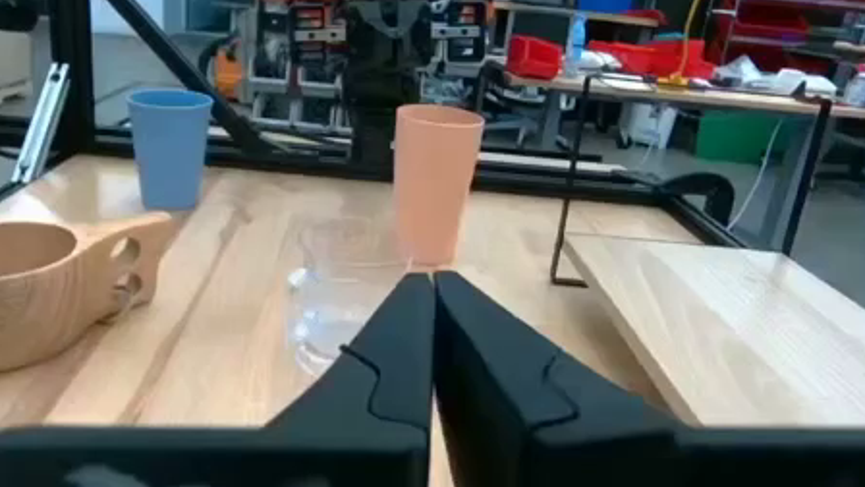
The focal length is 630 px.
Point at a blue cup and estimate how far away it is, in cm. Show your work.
Pixel: (168, 111)
Edges: (134, 149), (205, 149)
Span in pixels = 205 - 134 = 71 px
Physical span ≈ 6.6 cm
Depth = focal length * physical span / span in pixels = 630 * 6.6 / 71 = 58.6 cm
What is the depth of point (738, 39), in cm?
410.7
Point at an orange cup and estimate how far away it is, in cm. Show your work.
Pixel: (435, 128)
Edges: (394, 183), (469, 188)
Span in pixels = sqrt((469 - 394)^2 + (188 - 183)^2) = 75 px
Physical span ≈ 6.4 cm
Depth = focal length * physical span / span in pixels = 630 * 6.4 / 75 = 53.8 cm
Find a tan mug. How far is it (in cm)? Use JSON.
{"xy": [20, 281], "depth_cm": 34.0}
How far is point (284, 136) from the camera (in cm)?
90.0
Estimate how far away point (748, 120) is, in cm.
414.1
